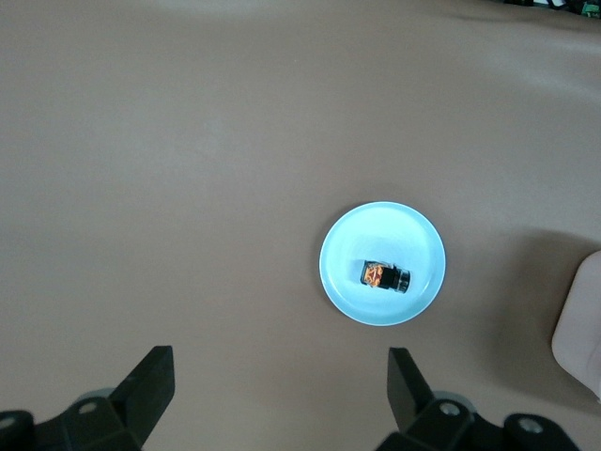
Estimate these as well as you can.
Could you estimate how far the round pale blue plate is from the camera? Around 54.7 centimetres
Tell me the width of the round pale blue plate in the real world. Around 18.5 centimetres
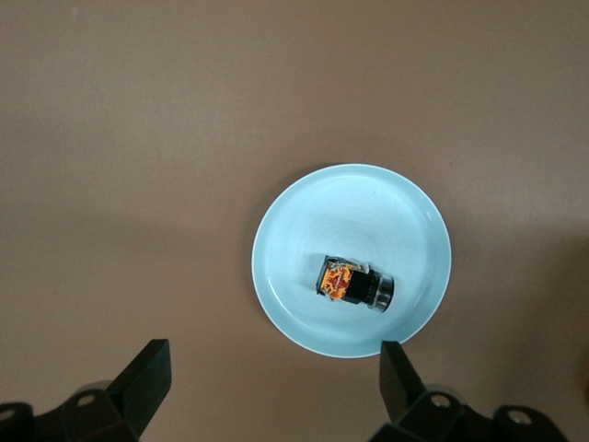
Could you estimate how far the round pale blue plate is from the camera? Around 34.0 centimetres
